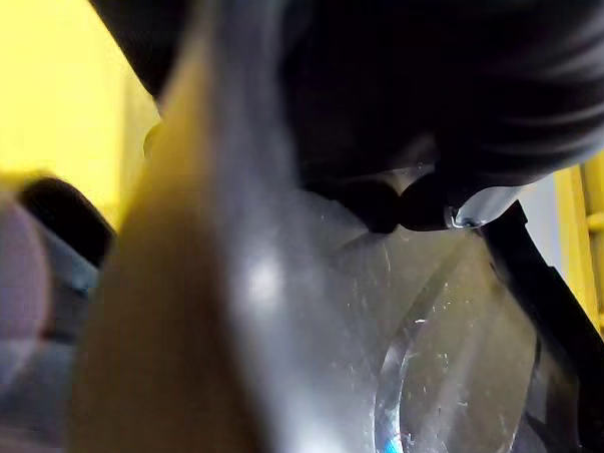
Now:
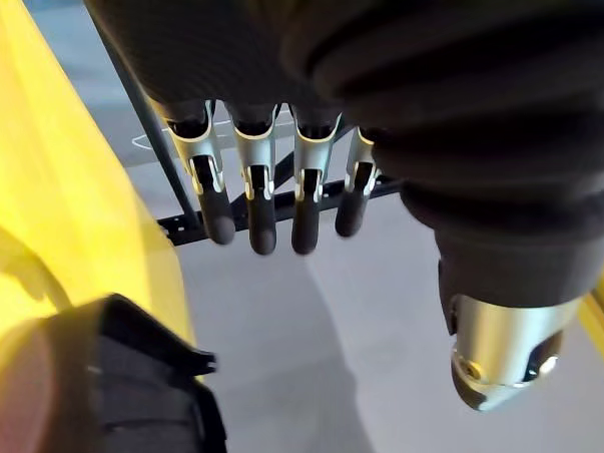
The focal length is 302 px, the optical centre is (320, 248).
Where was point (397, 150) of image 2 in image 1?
on the gripper
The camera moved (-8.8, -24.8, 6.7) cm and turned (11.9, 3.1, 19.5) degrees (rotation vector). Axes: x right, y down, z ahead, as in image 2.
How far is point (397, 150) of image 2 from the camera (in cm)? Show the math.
Same point in image 1: it moves with the camera, so can't triangulate
Depth by eye ~ 7.0 cm
